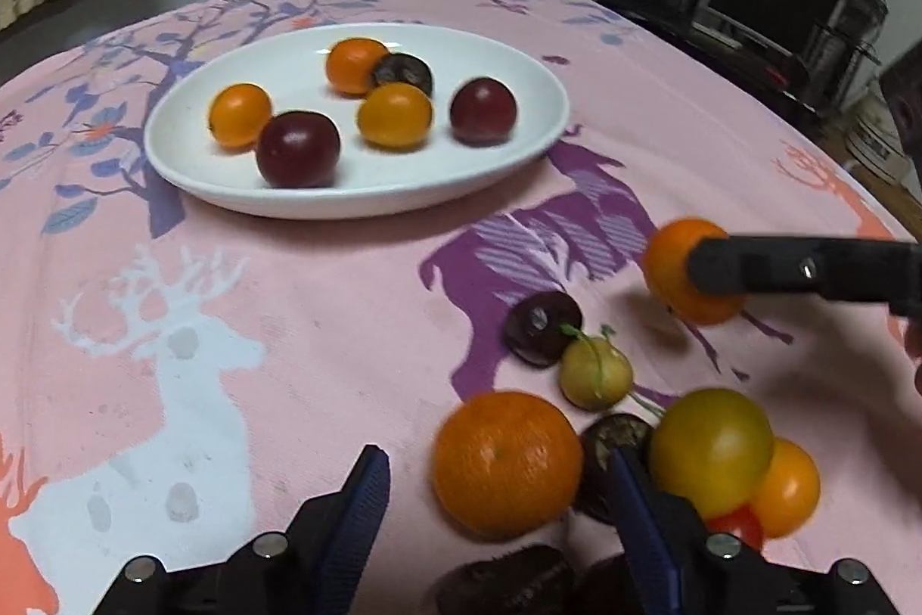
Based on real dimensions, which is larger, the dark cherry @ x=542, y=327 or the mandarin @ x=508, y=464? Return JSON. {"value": "mandarin"}
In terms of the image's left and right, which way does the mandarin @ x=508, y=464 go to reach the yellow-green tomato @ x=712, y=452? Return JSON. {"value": "right"}
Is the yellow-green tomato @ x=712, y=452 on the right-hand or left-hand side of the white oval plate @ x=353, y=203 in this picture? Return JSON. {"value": "right"}
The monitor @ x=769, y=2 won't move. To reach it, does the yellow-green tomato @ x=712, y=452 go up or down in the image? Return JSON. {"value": "up"}
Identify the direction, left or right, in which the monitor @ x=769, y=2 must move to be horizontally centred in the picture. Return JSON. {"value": "left"}
